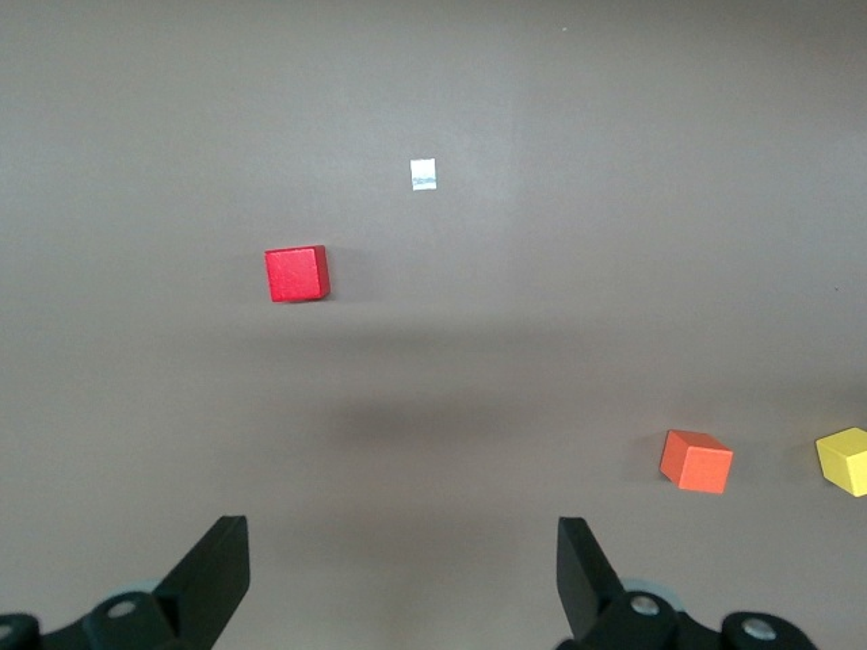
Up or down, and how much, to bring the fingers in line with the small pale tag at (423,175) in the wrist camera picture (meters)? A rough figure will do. That's 0.19 m up, gripper frame.
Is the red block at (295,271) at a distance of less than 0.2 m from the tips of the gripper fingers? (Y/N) N
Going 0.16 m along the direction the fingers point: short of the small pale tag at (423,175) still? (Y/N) Y
